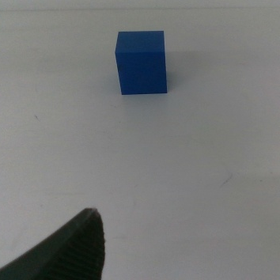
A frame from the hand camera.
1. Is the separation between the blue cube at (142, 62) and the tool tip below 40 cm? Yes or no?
yes
